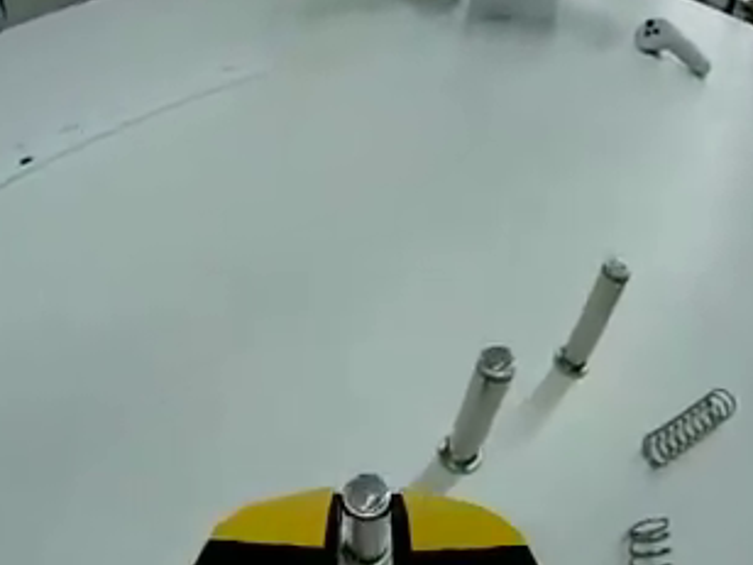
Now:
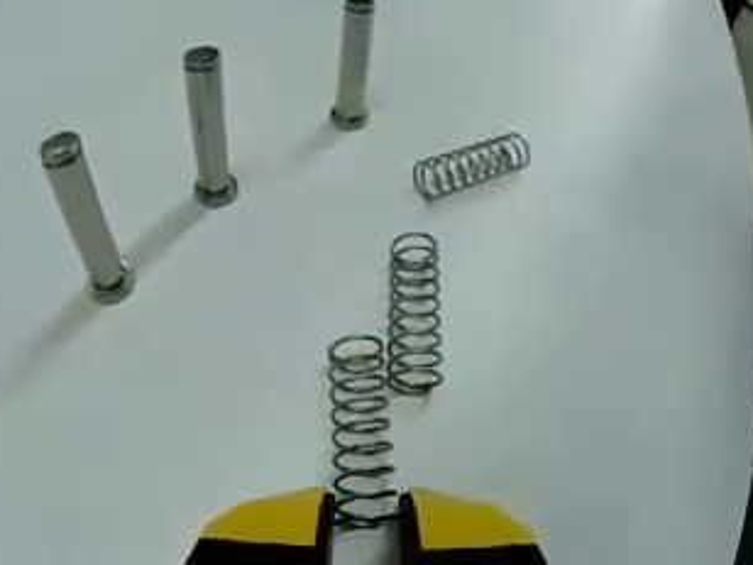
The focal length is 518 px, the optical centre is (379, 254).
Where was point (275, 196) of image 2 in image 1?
[514, 463]
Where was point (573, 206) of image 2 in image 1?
out of view
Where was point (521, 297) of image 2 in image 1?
[721, 556]
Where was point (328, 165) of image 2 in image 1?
[558, 422]
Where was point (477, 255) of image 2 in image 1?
[689, 519]
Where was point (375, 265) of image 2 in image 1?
[609, 539]
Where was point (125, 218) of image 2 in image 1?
hidden
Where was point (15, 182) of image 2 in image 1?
[214, 408]
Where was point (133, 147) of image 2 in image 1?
[352, 385]
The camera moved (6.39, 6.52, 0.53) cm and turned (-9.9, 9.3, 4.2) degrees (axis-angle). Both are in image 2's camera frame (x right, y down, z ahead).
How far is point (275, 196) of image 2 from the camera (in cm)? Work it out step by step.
Match in image 1: (514, 463)
Lens distortion: too large to triangulate
Estimated depth ≈ 19.2 cm
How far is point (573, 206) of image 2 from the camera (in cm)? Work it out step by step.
Match in image 1: out of view, so can't triangulate
Estimated depth ≈ 20.9 cm
